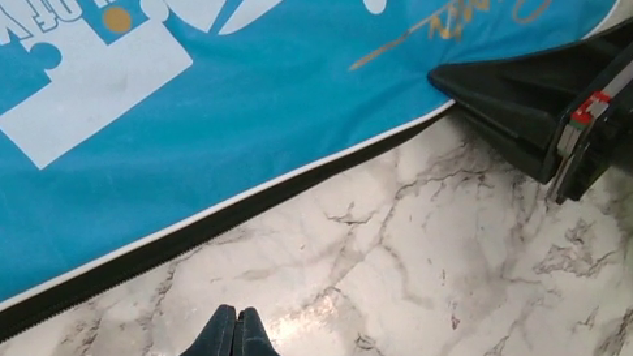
Q: Can you see if the bag at (164, 91) is left of the fingertips?
A: Yep.
Q: What forward advance puts the fingertips level with the bag at (164, 91)? Measure in inches. Just the number.
A: 5
